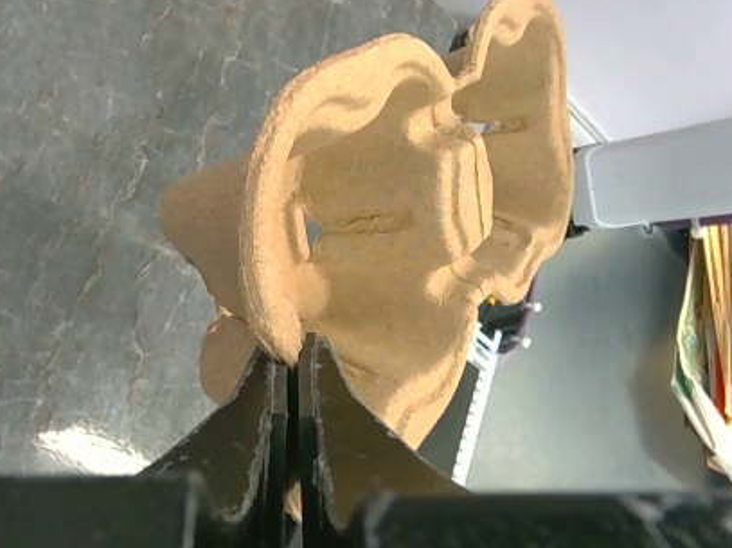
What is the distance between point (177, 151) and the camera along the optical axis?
46.9cm

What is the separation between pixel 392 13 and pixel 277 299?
595mm

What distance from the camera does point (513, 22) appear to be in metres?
0.221

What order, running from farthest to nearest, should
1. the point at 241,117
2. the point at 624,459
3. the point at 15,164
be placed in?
the point at 624,459 → the point at 241,117 → the point at 15,164

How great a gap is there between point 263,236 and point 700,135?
0.385 metres

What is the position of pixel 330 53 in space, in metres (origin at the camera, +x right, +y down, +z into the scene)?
(-0.031, -0.187, 0.592)

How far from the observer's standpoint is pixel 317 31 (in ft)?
1.933

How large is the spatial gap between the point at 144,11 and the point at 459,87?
0.363 metres

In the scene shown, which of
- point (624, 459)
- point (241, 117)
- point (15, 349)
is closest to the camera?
point (15, 349)

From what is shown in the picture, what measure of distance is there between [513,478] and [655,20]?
18.52 inches

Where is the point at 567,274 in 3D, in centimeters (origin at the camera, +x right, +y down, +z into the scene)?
(19.8, 0.0, 72.0)

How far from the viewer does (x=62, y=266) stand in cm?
39.7

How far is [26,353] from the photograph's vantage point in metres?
0.372

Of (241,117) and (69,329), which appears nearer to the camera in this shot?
(69,329)

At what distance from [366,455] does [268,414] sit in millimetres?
20

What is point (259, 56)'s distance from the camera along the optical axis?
54.0 cm

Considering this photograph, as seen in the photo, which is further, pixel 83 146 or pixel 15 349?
pixel 83 146

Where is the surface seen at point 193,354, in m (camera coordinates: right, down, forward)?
(-0.109, 0.051, 0.437)

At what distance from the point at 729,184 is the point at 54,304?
394 mm

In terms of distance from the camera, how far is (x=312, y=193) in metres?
0.190

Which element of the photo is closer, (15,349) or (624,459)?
(15,349)

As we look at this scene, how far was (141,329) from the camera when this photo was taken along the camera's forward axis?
419 millimetres

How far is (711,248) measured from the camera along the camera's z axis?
83.9 centimetres
